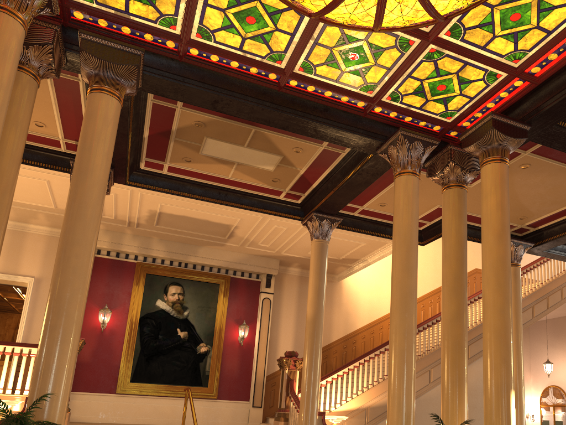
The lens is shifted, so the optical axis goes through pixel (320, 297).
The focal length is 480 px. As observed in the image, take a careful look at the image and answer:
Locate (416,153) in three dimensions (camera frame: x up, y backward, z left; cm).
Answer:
(201, -669, -130)

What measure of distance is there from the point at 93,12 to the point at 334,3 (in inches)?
107

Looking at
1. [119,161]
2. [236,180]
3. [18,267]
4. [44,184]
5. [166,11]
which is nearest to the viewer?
[166,11]

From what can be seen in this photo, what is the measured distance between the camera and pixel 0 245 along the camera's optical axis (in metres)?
4.70

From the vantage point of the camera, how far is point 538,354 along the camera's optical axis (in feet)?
57.6

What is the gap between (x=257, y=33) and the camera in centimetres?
540

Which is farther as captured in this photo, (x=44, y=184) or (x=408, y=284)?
(x=44, y=184)

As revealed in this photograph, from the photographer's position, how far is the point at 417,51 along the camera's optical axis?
5.50 metres

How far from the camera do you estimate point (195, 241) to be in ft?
42.1

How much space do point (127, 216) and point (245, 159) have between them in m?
4.43

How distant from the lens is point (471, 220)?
10.3 m

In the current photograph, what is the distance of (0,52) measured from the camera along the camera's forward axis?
13.5 ft

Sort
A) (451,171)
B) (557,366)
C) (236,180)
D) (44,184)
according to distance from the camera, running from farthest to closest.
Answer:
(557,366) → (44,184) → (236,180) → (451,171)

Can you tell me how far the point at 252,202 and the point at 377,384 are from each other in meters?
4.89

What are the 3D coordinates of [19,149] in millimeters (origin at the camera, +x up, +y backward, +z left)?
(1509, -4871, 3080)

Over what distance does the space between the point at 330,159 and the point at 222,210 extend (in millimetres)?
3516

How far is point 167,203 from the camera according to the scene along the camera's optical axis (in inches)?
413

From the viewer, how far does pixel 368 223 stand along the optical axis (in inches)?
414

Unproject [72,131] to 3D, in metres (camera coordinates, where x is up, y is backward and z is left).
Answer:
(2.64, -7.64, 3.98)

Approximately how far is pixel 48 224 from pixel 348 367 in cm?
838

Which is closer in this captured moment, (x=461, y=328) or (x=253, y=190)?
(x=461, y=328)

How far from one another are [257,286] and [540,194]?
7969 mm

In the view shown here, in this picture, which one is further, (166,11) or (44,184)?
(44,184)
